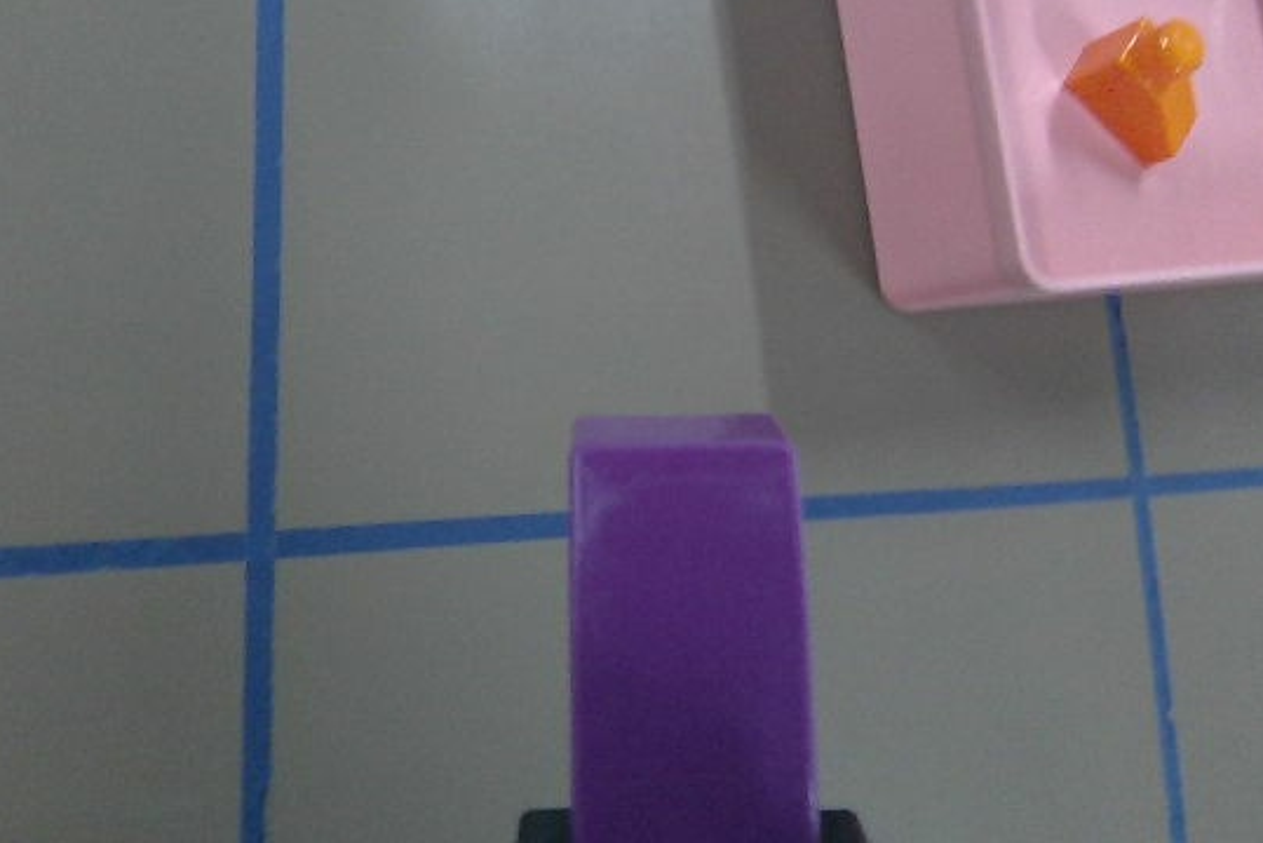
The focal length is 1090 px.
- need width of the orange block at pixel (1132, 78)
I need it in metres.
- It measures about 0.060 metres.
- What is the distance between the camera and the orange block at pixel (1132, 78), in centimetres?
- Somewhere near 51.9 centimetres.
